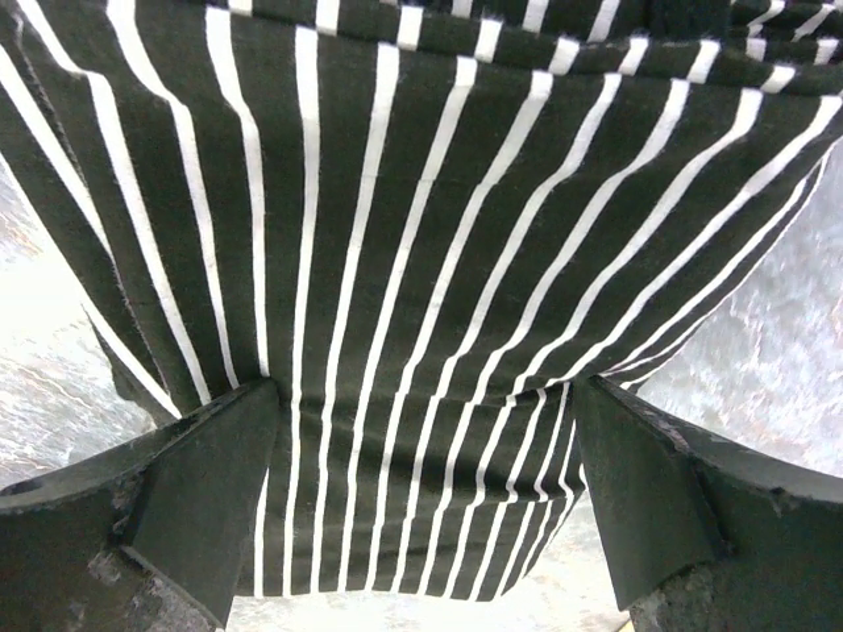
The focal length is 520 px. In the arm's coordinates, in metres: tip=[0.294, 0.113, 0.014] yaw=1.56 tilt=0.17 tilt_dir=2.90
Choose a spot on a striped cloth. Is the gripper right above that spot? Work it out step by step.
Striped cloth: at (422, 224)
Where the gripper would land: (421, 381)
Error right in the image ≈ 0.001 m
Error up in the image ≈ 0.054 m
Image right, in the arm's axes = (cos(yaw), sin(yaw)) = (cos(1.56), sin(1.56)) = (0.011, 1.000)
Image up, in the arm's axes = (-sin(yaw), cos(yaw)) = (-1.000, 0.011)
Move = error right × image right + error up × image up = 0.001 × (0.011, 1.000) + 0.054 × (-1.000, 0.011) = (-0.054, 0.002) m
Target = tip + move = (0.294, 0.113) + (-0.054, 0.002) = (0.240, 0.115) m
Length of the move = √((-0.054)² + 0.002²) = 0.054 m
Lined up (within 0.02 m)? 0.054 ≥ 0.02, so no
